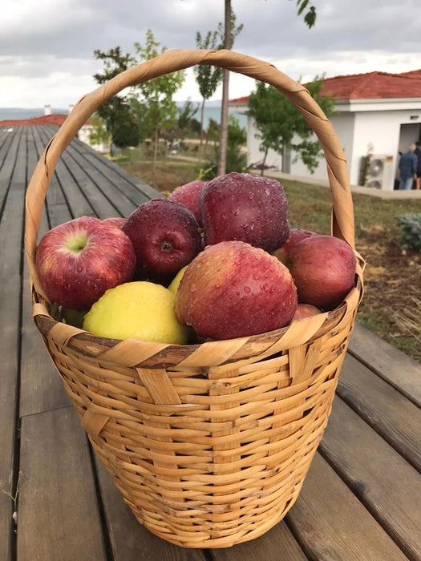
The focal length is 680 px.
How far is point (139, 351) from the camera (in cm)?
40.5
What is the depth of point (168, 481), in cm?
47.0
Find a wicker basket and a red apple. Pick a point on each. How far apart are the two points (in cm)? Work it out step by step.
Wicker basket: at (201, 395), depth ≈ 42.7 cm
Red apple: at (235, 292), depth ≈ 44.9 cm
Offset across the image ≈ 6.8 cm
Depth offset = 44.9 − 42.7 = 2.2 cm
Distance = √(offset across the image² + depth offset²) = √(6.8² + 2.2²) = 7.1 cm
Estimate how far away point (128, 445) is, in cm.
46.8
